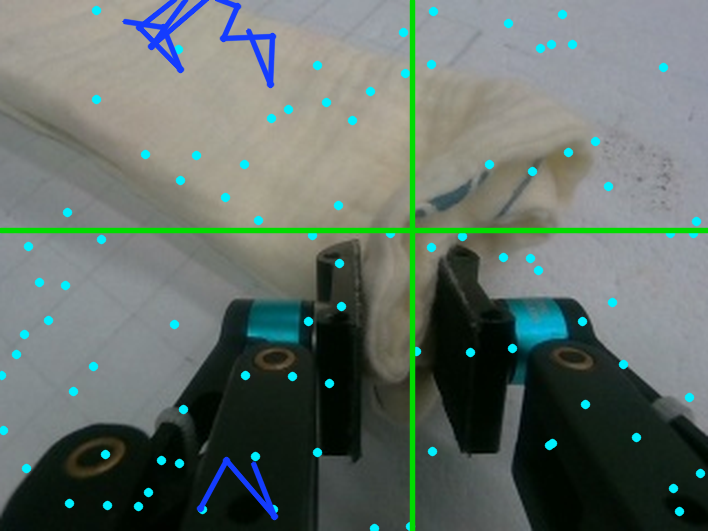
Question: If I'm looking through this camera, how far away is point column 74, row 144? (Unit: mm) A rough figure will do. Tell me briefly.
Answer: The depth of point column 74, row 144 is 148 mm.

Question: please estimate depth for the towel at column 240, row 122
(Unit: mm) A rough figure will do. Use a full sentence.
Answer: Relative to the camera, the towel at column 240, row 122 sits at a depth of 132 mm.

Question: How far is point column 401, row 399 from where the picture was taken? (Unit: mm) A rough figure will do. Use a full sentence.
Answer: The z-distance from the camera to point column 401, row 399 is 92 mm.

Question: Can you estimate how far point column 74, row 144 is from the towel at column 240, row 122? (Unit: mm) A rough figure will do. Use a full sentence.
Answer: Taking depth into account, the towel at column 240, row 122 and point column 74, row 144 are 59 mm apart.

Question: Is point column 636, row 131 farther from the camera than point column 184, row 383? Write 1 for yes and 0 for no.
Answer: 1

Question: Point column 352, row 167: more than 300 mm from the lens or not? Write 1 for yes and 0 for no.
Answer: 0

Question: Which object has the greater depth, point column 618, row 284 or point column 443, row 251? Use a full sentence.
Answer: When point column 618, row 284 and point column 443, row 251 are compared by camera distance, the farther is point column 618, row 284.

